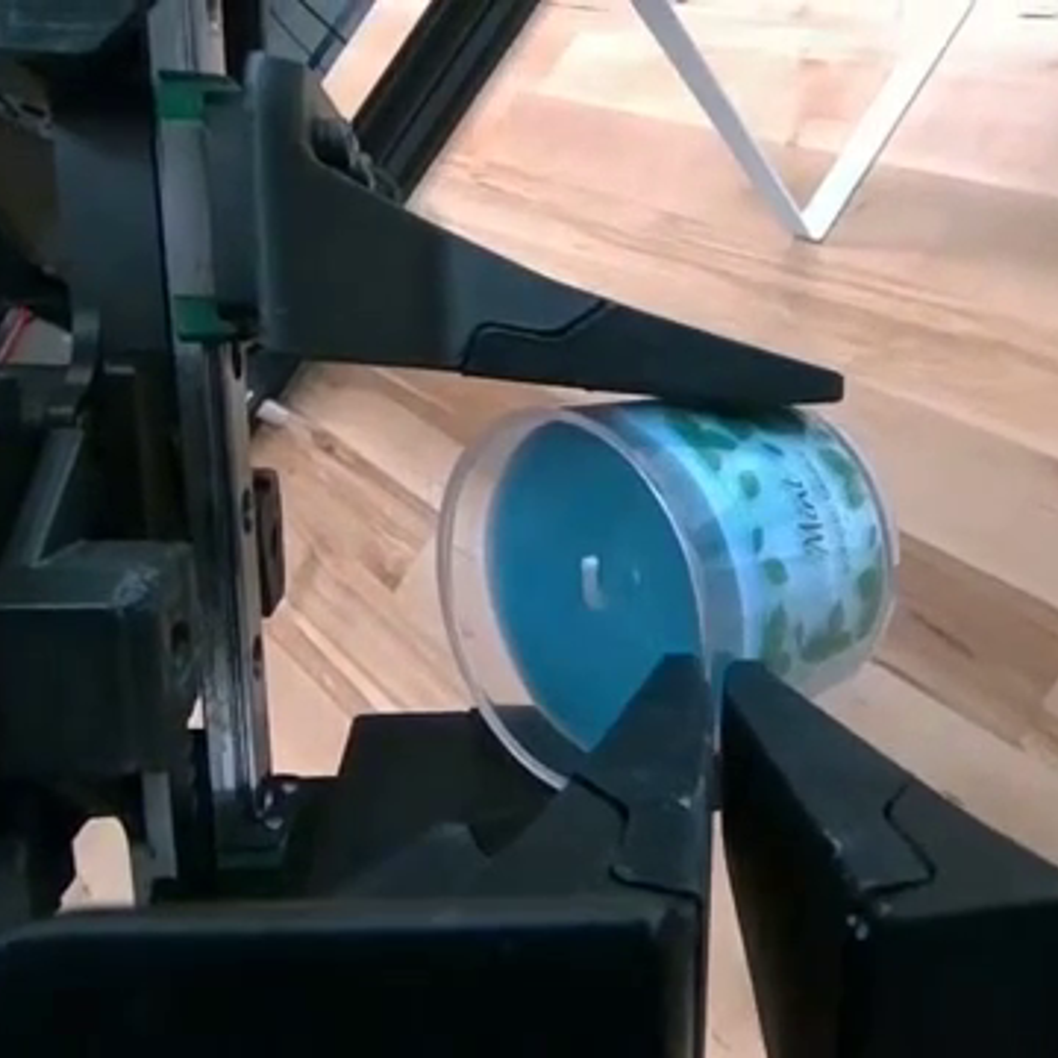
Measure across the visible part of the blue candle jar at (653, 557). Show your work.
Real size ≈ 6.4 cm
Edge pixels: (449, 631), (872, 479)
Size in the image = √((872 − 449)² + (631 − 479)²) = 449 px
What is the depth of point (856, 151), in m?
0.398
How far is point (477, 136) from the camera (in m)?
0.557
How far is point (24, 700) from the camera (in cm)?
9.1
